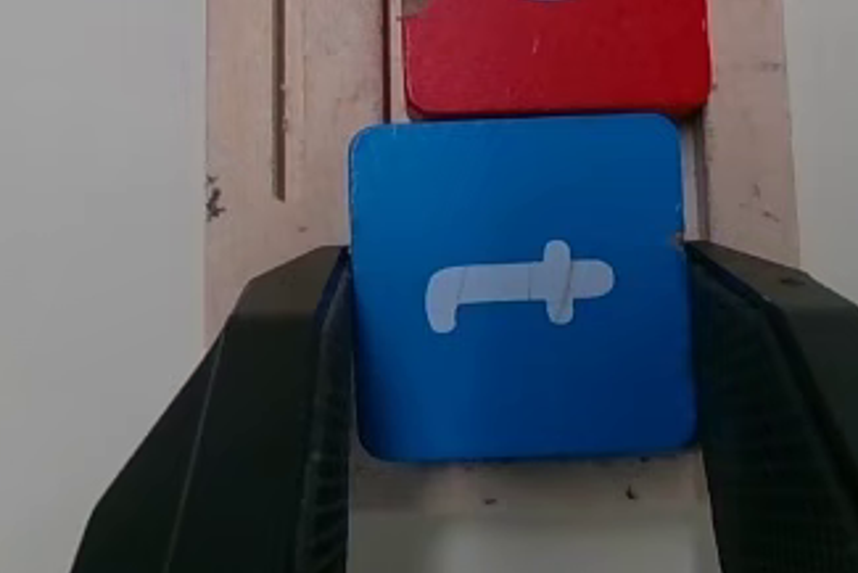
Does the blue tile at pixel (518, 262) measure wider than 1 cm across? (Y/N)
Answer: Y
Estimate how far from the lens the blue tile at pixel (518, 262) is.
Answer: approx. 9.2 cm
